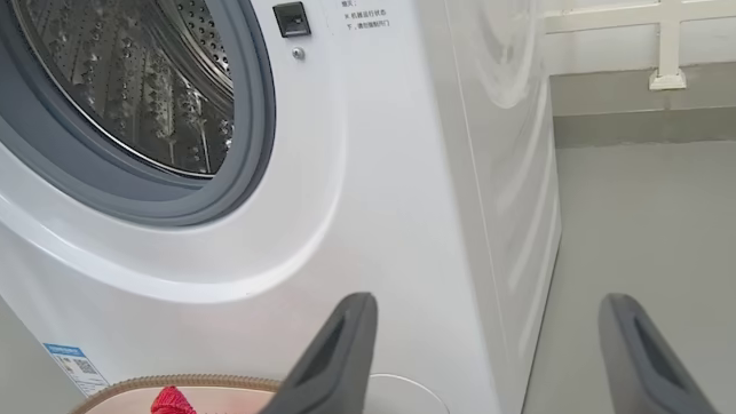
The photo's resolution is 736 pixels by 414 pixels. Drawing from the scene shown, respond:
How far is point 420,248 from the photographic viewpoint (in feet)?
1.352

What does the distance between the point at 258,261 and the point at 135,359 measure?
0.243 m

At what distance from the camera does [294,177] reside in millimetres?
449

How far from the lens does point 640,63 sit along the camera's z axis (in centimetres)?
96.7

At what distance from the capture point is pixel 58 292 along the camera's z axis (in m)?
0.638

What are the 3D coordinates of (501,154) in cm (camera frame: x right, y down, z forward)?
(11.7, -4.5, 47.8)

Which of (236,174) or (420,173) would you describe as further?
(236,174)

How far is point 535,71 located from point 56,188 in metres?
0.482

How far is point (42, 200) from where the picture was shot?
0.589 metres

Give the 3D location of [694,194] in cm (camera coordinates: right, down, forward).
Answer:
(50.5, -1.9, 80.0)

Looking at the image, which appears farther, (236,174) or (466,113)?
(236,174)

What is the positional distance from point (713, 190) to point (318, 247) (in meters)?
0.670

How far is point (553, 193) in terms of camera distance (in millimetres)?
713

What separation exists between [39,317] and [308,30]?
50.8cm

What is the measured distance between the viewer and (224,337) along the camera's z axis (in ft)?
1.871

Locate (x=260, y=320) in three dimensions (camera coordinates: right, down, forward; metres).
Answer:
(-0.095, 0.104, 0.535)

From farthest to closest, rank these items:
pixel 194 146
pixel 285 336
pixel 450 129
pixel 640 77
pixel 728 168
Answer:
1. pixel 640 77
2. pixel 728 168
3. pixel 194 146
4. pixel 285 336
5. pixel 450 129

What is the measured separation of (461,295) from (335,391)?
0.352 metres

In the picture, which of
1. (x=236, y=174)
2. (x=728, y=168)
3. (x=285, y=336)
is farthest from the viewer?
(x=728, y=168)

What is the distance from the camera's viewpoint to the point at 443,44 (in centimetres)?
35.6

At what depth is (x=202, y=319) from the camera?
0.569m

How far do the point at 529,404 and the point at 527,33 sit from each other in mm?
391

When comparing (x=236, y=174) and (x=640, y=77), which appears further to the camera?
(x=640, y=77)
